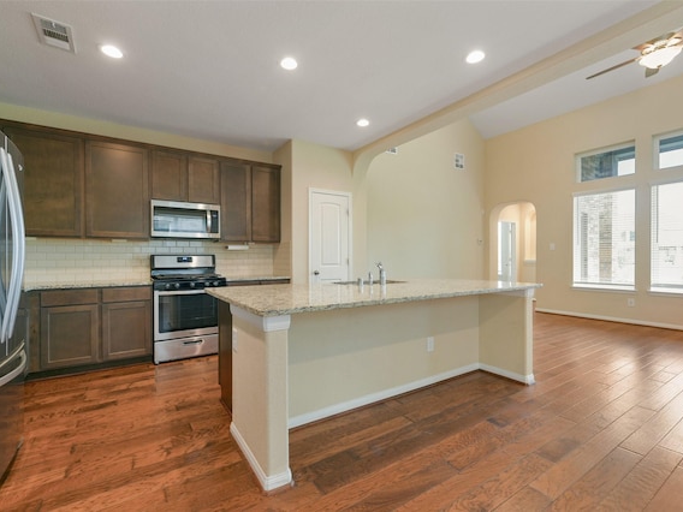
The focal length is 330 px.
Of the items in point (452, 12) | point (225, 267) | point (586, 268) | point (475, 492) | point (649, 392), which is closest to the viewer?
point (475, 492)

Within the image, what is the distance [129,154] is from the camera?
3.71 metres

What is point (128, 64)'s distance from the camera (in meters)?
2.63

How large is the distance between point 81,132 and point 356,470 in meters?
4.15

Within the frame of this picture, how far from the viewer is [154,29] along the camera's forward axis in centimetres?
225

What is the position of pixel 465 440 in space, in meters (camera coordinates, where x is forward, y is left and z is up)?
(2.09, -0.78, -1.17)

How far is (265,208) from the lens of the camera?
183 inches

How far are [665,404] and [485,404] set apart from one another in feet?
4.50

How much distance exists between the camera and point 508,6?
2115mm

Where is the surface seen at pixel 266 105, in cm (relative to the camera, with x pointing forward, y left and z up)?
(347, 80, 161)

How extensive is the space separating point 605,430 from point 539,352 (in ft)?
6.07

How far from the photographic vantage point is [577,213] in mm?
6245

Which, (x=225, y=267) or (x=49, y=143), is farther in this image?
(x=225, y=267)

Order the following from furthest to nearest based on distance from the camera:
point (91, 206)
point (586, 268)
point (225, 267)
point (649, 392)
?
point (586, 268), point (225, 267), point (91, 206), point (649, 392)

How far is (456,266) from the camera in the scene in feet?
23.8

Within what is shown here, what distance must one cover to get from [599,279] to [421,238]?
3.20 meters

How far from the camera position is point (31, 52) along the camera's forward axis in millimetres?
2448

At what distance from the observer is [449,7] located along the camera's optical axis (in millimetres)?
2120

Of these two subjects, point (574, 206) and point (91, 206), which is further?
point (574, 206)

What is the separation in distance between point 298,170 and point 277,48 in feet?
6.84

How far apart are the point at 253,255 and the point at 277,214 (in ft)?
2.40

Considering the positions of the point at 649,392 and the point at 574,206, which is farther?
the point at 574,206

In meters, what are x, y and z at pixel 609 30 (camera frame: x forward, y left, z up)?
(2.34, -1.87, 1.58)
